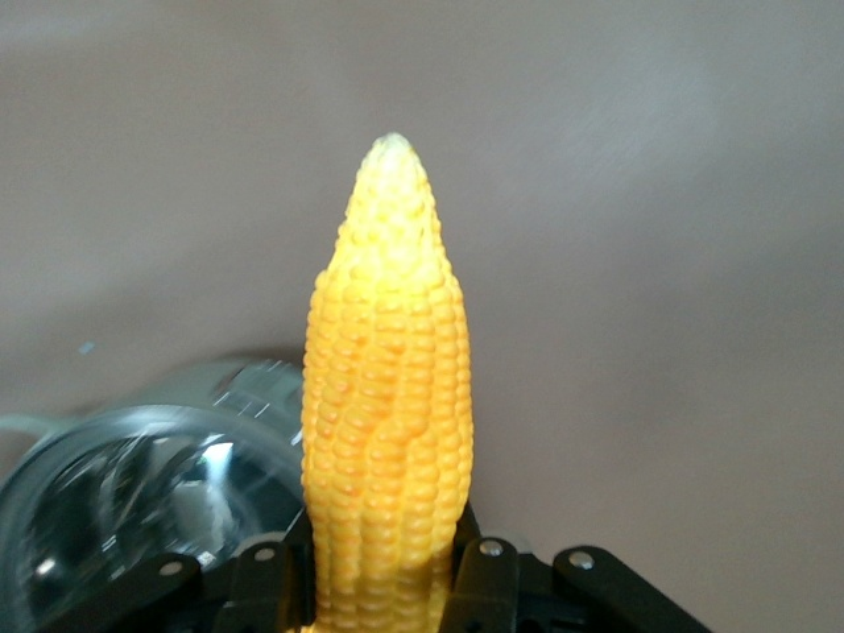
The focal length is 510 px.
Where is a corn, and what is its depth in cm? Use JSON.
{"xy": [388, 398], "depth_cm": 11.4}
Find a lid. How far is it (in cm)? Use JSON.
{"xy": [145, 482], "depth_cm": 31.3}
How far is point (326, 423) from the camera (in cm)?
11.8
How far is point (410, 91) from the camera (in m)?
0.379
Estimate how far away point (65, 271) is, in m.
0.405
